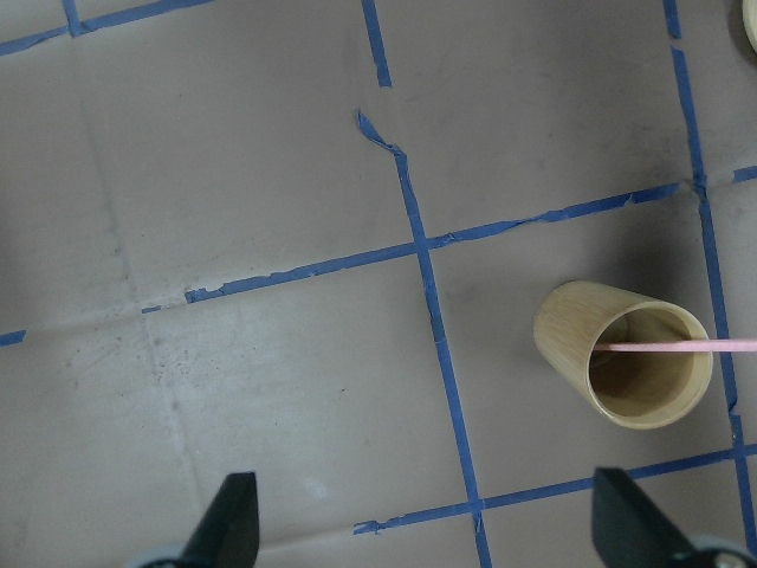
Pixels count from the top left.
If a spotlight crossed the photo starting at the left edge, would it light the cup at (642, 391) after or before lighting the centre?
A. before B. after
B
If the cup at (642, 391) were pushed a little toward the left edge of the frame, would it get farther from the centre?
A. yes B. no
B
